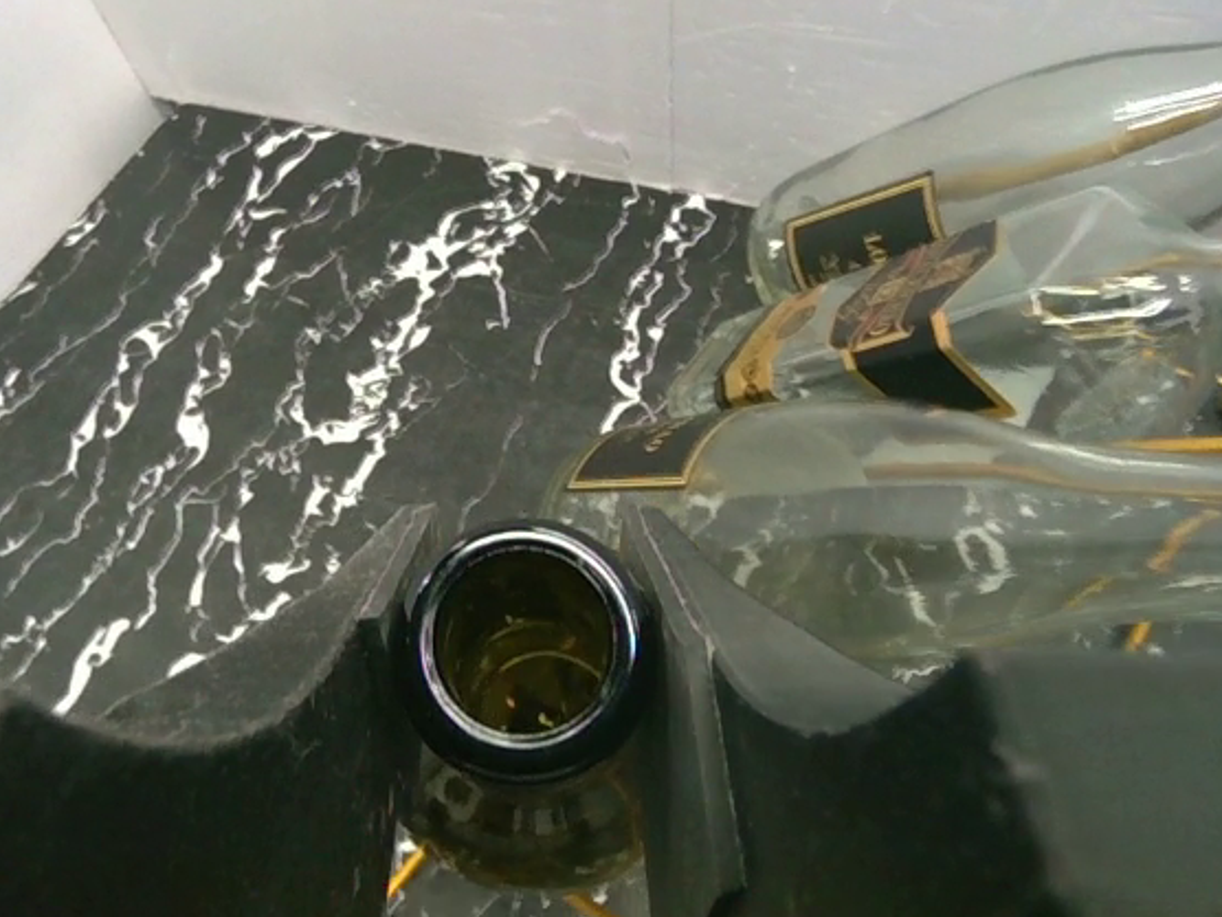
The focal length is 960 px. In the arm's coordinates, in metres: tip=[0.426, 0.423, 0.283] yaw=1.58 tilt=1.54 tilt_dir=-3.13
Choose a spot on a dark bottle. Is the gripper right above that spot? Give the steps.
Dark bottle: at (524, 647)
Spot straight below the gripper: (627, 875)
Gap right in the picture: about 0.006 m (measured in the arm's xy plane; from this camera angle, the point appears left of the landing spot)
Gap up in the picture: about -0.024 m (measured in the arm's xy plane; from this camera angle, the point appears above the landing spot)
Picture right, in the arm's axes = (cos(yaw), sin(yaw)) = (cos(1.58), sin(1.58)) = (-0.009, 1.000)
Picture up, in the arm's axes = (-sin(yaw), cos(yaw)) = (-1.000, -0.009)
Move = gap right * picture right + gap up * picture up = 0.006 * (-0.009, 1.000) + (-0.024) * (-1.000, -0.009) = (0.024, 0.006) m
Target = tip + move = (0.426, 0.423) + (0.024, 0.006) = (0.450, 0.429) m
Distance to move = sqrt(0.024^2 + 0.006^2) = 0.025 m
Lined up (within 0.02 m)? 0.025 >= 0.02, so no
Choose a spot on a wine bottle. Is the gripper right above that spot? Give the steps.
Wine bottle: at (1183, 126)
Spot straight below the gripper: (627, 875)
Gap right in the picture: about 0.200 m
Gap up in the picture: about 0.168 m
Picture right, in the arm's axes = (cos(yaw), sin(yaw)) = (cos(1.58), sin(1.58)) = (-0.009, 1.000)
Picture up, in the arm's axes = (-sin(yaw), cos(yaw)) = (-1.000, -0.009)
Move = gap right * picture right + gap up * picture up = 0.200 * (-0.009, 1.000) + 0.168 * (-1.000, -0.009) = (-0.170, 0.198) m
Target = tip + move = (0.426, 0.423) + (-0.170, 0.198) = (0.256, 0.621) m
Distance to move = sqrt((-0.170)^2 + 0.198^2) = 0.261 m
Lined up (within 0.02 m)? 0.261 >= 0.02, so no
